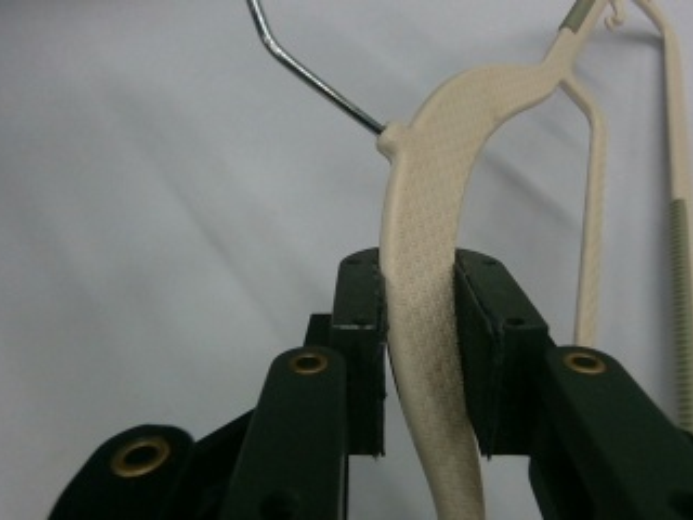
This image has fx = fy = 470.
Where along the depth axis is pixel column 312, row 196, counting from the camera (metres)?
It's 0.190 metres away.
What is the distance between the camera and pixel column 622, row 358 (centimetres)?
Depth: 15.1 centimetres.
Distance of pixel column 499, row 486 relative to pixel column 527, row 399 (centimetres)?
About 6.8 centimetres.
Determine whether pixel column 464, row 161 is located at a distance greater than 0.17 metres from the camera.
no
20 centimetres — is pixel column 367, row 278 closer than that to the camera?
yes
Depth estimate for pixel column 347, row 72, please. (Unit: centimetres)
That's 23.1 centimetres.
